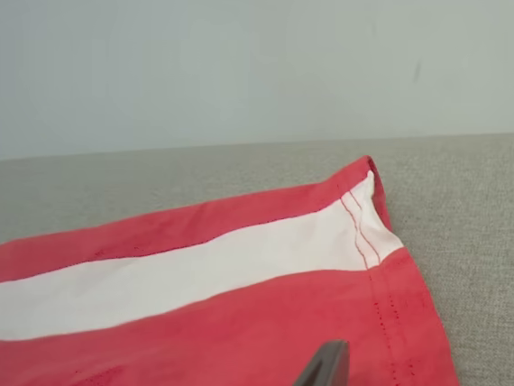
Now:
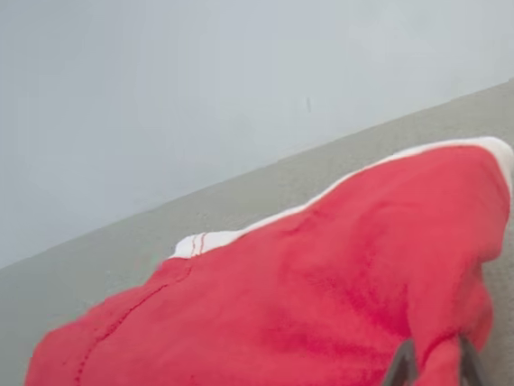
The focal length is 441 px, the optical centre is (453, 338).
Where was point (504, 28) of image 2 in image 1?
out of view
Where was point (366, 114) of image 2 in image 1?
out of view
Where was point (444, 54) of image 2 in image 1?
out of view
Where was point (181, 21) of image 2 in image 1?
out of view
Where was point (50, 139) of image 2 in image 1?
[209, 29]
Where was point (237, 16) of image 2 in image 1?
out of view
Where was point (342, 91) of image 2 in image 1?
out of view
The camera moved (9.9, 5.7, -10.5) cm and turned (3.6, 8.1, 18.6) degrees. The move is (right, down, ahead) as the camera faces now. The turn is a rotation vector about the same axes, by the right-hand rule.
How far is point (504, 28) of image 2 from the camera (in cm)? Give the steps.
Match in image 1: out of view, so can't triangulate
Depth by eye: about 46.7 cm
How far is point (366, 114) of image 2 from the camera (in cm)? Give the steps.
Match in image 1: out of view, so can't triangulate
Depth by eye: about 50.2 cm
